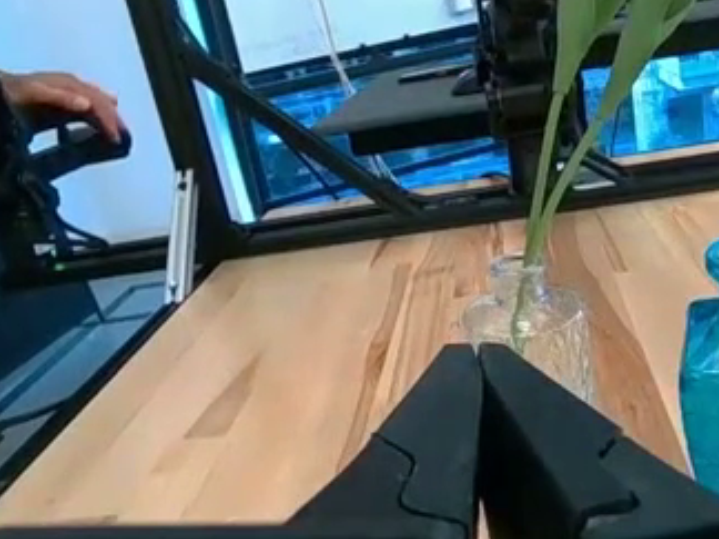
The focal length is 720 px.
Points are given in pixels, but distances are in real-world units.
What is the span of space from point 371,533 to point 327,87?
3319 millimetres

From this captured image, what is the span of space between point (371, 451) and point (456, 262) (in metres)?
0.604

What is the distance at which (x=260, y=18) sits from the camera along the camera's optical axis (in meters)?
3.117

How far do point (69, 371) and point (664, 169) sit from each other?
2.667 m

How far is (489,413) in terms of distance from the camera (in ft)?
0.283

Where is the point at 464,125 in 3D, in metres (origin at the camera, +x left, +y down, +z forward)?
(-0.165, -0.224, 1.106)

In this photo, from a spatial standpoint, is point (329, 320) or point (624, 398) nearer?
point (624, 398)

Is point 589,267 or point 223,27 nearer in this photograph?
point 589,267

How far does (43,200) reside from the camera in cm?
88.0

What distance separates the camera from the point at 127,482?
447 mm

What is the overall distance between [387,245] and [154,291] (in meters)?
0.250

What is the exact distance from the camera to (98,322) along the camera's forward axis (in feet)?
10.958

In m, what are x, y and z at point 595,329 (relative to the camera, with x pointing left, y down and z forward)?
(-0.166, 0.042, 0.494)

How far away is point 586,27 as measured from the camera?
0.315 metres

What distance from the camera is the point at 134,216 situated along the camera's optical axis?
381.2 cm

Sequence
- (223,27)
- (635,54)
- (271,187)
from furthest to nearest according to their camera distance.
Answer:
(271,187) → (223,27) → (635,54)

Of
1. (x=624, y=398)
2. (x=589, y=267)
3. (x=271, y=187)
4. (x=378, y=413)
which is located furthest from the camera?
(x=271, y=187)

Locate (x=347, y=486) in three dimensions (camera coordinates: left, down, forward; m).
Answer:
(0.001, 0.019, 0.065)

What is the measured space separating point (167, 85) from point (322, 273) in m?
0.257

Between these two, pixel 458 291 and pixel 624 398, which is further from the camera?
pixel 458 291

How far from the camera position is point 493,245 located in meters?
0.691

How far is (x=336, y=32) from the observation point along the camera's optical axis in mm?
3151
